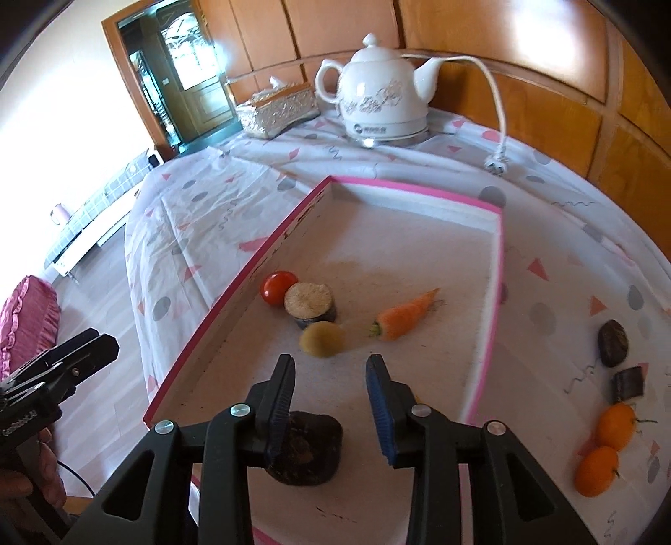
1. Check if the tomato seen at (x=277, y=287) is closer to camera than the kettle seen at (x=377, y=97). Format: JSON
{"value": true}
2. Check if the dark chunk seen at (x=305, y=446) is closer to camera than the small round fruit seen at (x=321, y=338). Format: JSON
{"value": true}
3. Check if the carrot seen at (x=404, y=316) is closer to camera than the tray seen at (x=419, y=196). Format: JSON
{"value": true}
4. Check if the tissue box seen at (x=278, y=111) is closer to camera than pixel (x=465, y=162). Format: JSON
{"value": false}
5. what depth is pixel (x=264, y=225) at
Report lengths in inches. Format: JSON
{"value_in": 11.5}
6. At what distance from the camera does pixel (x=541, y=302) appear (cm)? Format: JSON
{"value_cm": 16.8}
